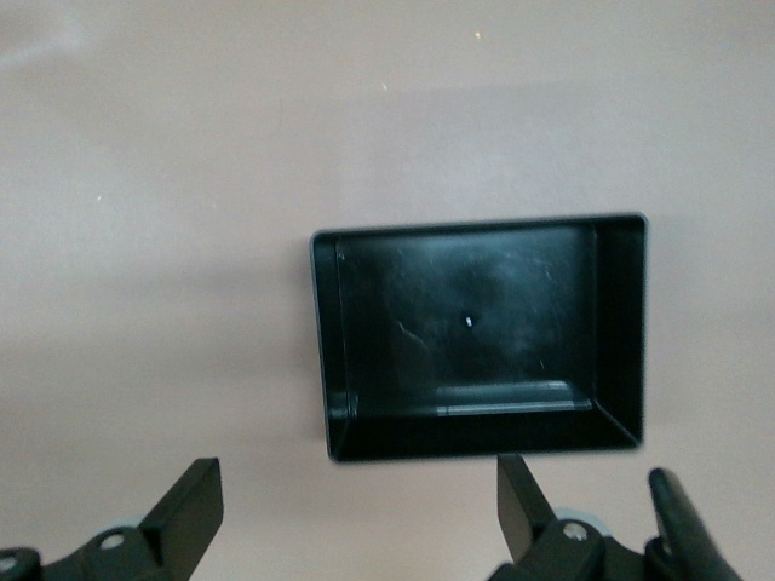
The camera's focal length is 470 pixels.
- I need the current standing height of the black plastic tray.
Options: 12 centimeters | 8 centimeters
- 8 centimeters
